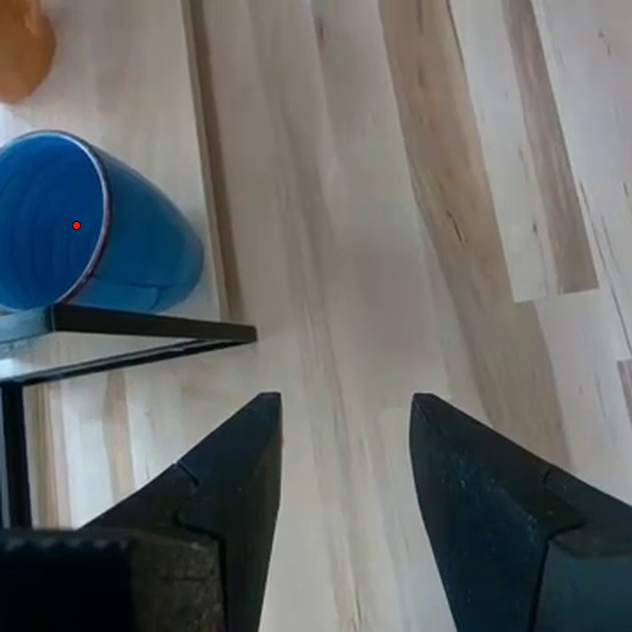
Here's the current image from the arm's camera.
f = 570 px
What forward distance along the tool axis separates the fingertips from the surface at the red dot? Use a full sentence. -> The remaining forward travel before the fingers are even with the surface at the red dot is 214 mm.
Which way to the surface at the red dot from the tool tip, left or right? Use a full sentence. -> Compared with the jaws, the surface at the red dot is off to the left.
